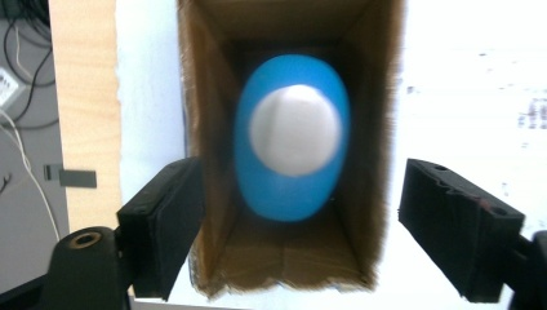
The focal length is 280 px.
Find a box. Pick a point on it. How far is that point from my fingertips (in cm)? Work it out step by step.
Where the fingertips would meet: at (297, 173), depth ≈ 11.4 cm
Box: at (253, 253), depth ≈ 16.7 cm
Forward = object depth − fingertip depth = 16.7 − 11.4 = 5.3 cm
Right of the fingertips ≈ -2.2 cm
Down from the fingertips ≈ 5.1 cm
Distance = √(forward² + right² + down²) = √(5.3² + (-2.2)² + 5.1²) = 7.7 cm
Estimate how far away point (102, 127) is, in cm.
32.1
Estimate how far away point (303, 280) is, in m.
0.145
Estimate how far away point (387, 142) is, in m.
0.132
